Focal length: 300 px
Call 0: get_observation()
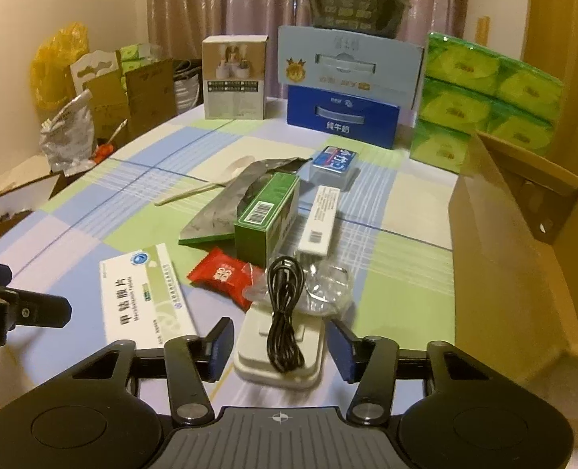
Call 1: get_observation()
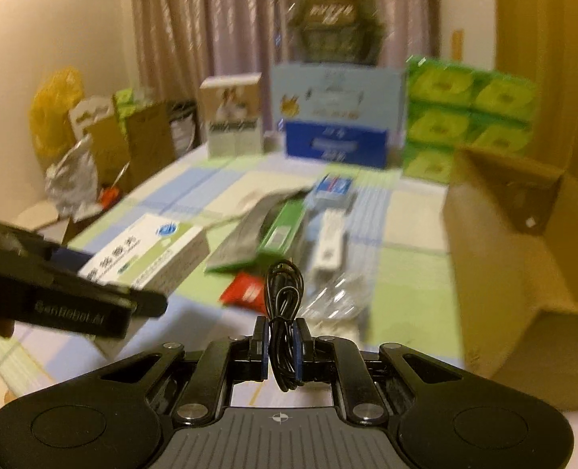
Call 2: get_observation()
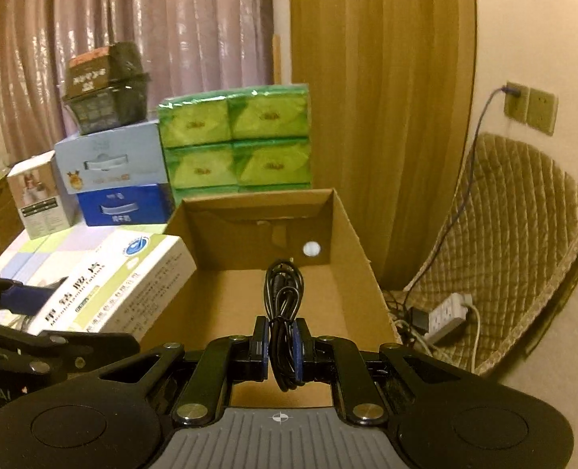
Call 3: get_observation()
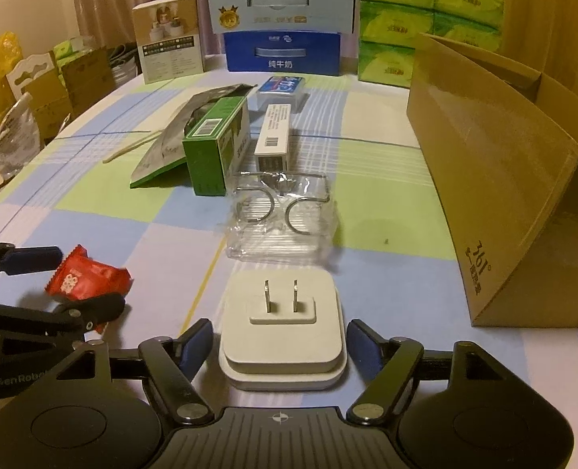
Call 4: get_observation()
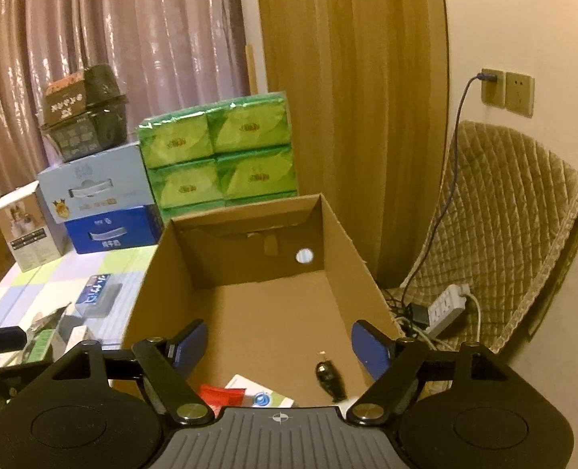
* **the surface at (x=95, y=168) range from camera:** 0.481 meters
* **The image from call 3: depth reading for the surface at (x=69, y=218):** 0.241 meters
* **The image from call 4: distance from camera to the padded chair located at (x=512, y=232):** 0.485 meters
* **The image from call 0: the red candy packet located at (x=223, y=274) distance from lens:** 0.256 meters
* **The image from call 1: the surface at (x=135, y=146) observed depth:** 1.143 meters
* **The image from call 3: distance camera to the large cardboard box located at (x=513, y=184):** 0.124 meters
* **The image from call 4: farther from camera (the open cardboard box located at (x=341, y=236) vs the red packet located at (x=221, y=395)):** The open cardboard box
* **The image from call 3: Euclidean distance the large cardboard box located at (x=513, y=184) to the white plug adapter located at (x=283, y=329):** 0.139 meters
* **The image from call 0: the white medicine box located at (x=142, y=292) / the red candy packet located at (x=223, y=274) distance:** 0.072 meters
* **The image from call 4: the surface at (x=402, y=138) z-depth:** 0.746 meters
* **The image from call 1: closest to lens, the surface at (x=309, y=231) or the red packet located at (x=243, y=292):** The red packet located at (x=243, y=292)
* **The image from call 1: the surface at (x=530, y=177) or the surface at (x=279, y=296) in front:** The surface at (x=279, y=296)
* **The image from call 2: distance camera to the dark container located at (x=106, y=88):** 0.429 meters
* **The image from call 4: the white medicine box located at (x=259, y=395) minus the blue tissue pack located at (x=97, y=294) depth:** -0.145 meters
